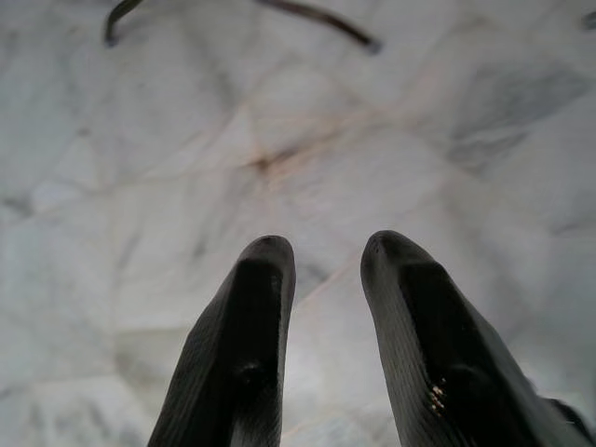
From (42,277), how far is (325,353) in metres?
0.687

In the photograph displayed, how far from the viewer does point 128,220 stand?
0.847 metres

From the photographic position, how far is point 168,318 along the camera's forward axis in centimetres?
79.7

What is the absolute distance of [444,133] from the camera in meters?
0.806

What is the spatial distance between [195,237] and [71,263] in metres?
0.315

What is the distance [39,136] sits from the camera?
93.5 cm

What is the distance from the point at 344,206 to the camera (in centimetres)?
76.6

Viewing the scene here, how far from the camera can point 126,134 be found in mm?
876

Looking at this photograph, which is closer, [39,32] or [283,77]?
[283,77]

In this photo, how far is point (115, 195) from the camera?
0.862 m

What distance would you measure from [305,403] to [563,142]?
0.760 meters

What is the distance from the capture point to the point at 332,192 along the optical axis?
30.49 inches

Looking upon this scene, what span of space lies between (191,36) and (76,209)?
48.3cm

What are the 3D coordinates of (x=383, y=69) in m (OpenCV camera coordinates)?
(0.180, -0.334, 0.816)

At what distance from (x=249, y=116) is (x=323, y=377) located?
0.550 metres

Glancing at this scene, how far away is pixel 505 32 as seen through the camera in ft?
2.697

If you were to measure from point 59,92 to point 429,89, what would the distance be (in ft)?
2.918

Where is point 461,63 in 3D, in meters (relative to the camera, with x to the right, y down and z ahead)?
(0.352, -0.349, 0.819)

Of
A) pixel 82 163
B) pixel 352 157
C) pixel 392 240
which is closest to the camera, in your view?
pixel 392 240

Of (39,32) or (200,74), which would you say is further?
(39,32)

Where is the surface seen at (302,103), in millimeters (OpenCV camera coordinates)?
(5, -257, 811)

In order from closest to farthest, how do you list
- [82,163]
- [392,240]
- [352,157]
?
[392,240], [352,157], [82,163]

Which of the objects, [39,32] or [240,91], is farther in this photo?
[39,32]
